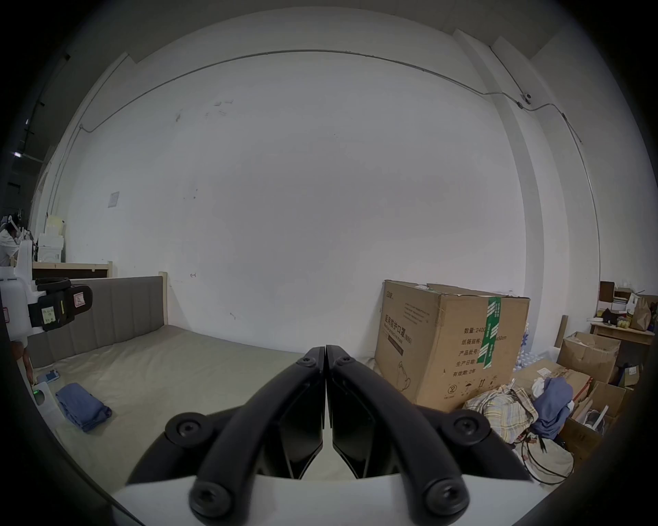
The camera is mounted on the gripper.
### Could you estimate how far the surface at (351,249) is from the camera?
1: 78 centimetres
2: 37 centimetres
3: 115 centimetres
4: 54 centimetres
3

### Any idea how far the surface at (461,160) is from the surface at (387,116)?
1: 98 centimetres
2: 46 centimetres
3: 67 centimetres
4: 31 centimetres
3

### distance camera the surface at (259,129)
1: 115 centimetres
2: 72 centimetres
1

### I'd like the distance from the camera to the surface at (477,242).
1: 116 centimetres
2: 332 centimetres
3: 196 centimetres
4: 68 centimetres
1

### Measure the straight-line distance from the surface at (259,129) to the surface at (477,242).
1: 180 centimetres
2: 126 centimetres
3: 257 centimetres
1

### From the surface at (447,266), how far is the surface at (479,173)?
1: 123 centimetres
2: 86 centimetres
2

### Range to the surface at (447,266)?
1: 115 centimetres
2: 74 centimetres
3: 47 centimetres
1

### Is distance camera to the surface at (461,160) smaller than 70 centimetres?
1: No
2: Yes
1

